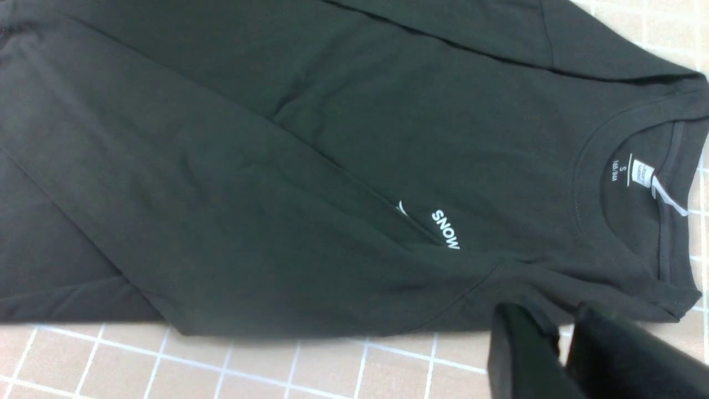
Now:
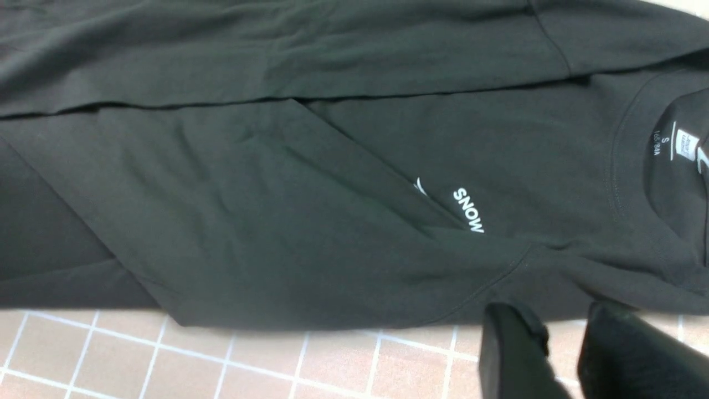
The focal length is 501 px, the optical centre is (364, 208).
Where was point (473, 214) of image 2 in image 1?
[450, 233]
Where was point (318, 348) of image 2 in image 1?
[309, 356]
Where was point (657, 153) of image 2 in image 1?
[614, 179]
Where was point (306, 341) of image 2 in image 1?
[298, 350]
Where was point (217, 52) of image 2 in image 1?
[220, 91]
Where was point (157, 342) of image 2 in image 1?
[159, 353]
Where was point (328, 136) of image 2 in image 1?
[319, 164]
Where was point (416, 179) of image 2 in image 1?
[398, 202]
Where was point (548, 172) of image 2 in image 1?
[516, 196]
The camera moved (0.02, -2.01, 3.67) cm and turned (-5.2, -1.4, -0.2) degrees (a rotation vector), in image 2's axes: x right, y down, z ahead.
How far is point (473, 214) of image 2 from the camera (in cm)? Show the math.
Match in image 1: (450, 233)
Lens distortion: small
Without the rotation = (450, 233) rotated by (5.2, 1.4, 0.2) degrees = (463, 188)
Shift in y = 188 - 214 = -26 px
Pixels from centre = 188 - 208 = -20 px
Depth = (focal length * move down - pixels from centre * move ahead) / shift = (501 * (-2.01) - (-20) * 3.67) / (-26) = (-1007.01 - (-73.4)) / (-26) = -933.61 / (-26) = 35.9 cm
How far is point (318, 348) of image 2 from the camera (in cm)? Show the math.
Match in image 1: (309, 356)
Lens distortion: small
Without the rotation = (309, 356) rotated by (5.2, 1.4, 0.2) degrees = (322, 307)
Shift in y = 307 - 348 = -41 px
Pixels from centre = 307 - 208 = 99 px
Depth = (focal length * move down - pixels from centre * move ahead) / shift = (501 * (-2.01) - 99 * 3.67) / (-41) = (-1007.01 - 363.33) / (-41) = -1370.34 / (-41) = 33.4 cm
